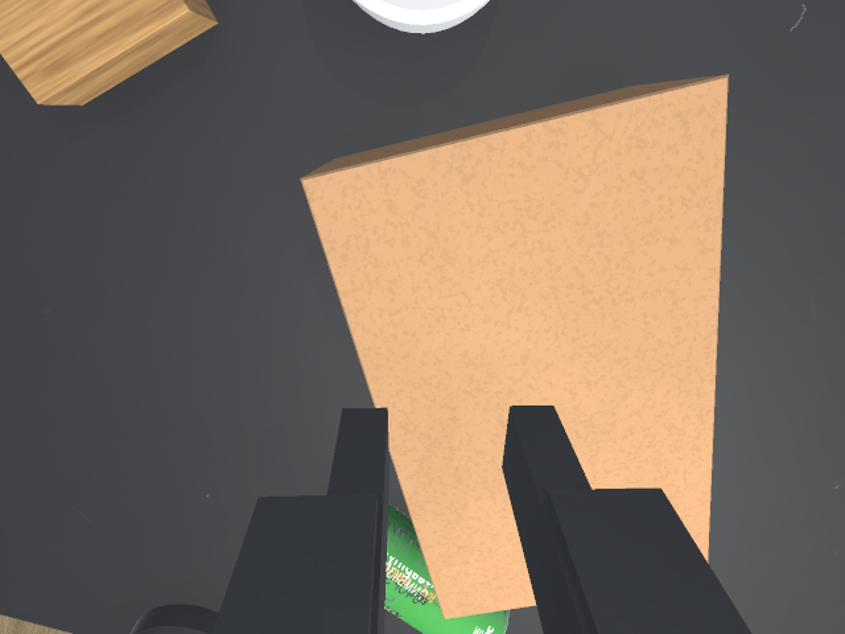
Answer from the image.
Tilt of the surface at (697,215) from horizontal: 0 degrees
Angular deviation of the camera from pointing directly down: 24 degrees
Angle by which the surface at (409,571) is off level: 43 degrees
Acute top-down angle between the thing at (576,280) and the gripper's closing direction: 77 degrees
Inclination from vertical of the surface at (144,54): 0 degrees
